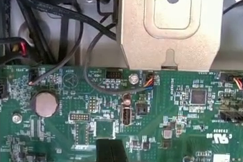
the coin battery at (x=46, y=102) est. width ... 23 mm
